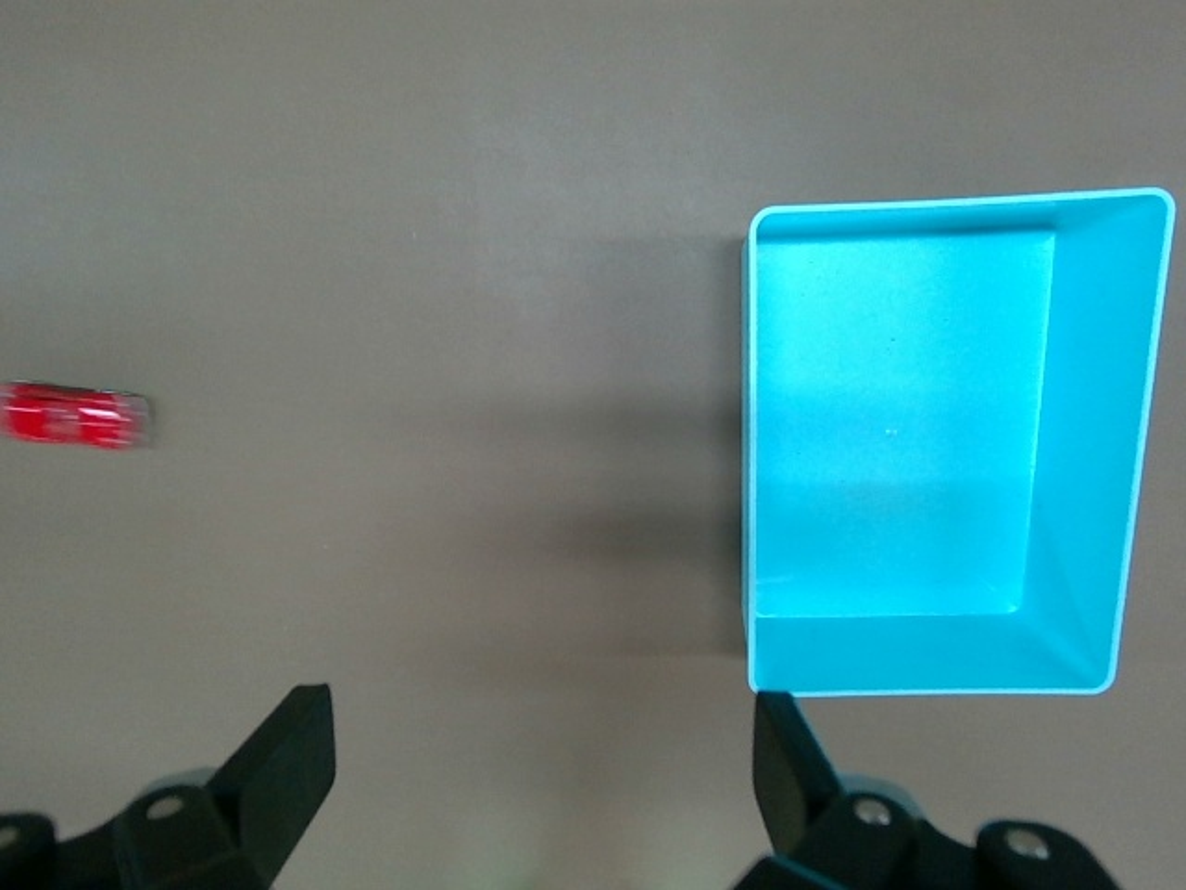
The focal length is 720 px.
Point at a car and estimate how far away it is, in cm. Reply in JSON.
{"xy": [43, 412], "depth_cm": 55.7}
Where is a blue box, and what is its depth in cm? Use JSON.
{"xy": [953, 353], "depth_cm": 52.9}
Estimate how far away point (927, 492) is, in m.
0.55
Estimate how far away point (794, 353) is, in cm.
53.7
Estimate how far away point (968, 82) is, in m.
0.49
